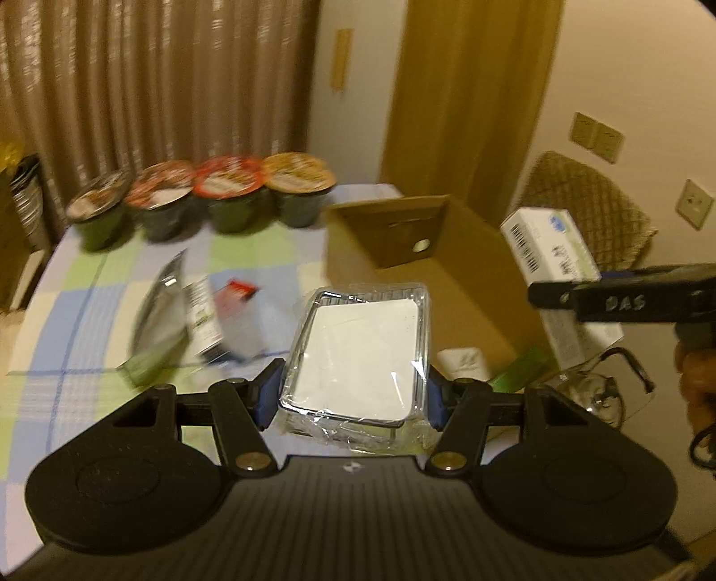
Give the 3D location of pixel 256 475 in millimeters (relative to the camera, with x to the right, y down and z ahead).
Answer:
(-20, 37, 58)

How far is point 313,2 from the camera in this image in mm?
994

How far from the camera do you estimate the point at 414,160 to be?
80.0cm

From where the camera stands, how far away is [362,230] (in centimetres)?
48.4

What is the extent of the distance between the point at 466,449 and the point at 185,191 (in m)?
0.589

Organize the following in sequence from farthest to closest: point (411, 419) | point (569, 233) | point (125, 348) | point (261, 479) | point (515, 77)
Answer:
1. point (515, 77)
2. point (125, 348)
3. point (569, 233)
4. point (411, 419)
5. point (261, 479)

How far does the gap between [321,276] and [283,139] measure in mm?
1109

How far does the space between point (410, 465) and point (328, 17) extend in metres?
1.376

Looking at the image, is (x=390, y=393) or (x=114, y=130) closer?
(x=390, y=393)

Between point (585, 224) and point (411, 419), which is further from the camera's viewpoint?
point (585, 224)

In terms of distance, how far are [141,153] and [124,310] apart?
1072mm

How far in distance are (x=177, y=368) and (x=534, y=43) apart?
109.5 cm

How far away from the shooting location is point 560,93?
71.7 cm

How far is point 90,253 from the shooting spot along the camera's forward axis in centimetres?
47.5

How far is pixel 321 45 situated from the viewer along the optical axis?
1.049m

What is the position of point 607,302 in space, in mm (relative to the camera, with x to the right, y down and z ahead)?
(133, 6, 144)

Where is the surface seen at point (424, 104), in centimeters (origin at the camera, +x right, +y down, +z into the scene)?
(15.9, -44.3, 70.3)

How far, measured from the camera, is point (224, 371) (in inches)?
14.68

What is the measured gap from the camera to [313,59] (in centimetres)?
115.8

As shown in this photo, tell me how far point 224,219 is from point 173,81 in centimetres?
98.8

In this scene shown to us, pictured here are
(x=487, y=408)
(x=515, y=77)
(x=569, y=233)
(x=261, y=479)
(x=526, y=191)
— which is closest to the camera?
(x=261, y=479)

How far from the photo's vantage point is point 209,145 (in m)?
1.273

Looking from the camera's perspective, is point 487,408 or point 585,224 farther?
point 585,224
